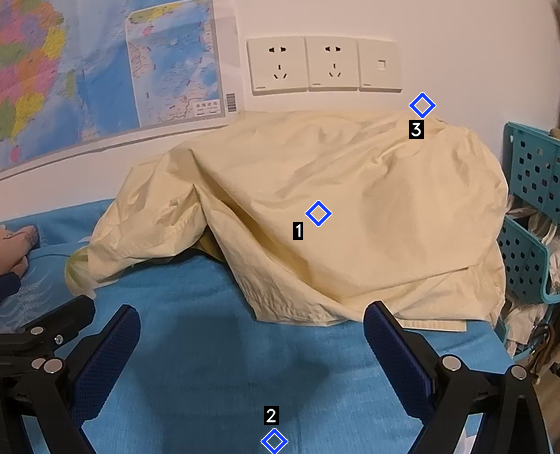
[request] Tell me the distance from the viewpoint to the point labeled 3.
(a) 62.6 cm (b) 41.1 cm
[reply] (b) 41.1 cm
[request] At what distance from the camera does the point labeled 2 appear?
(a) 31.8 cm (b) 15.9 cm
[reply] (b) 15.9 cm
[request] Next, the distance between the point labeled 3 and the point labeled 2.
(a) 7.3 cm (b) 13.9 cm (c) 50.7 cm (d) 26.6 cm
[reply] (c) 50.7 cm
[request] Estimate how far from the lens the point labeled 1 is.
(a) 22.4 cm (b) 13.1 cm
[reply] (a) 22.4 cm
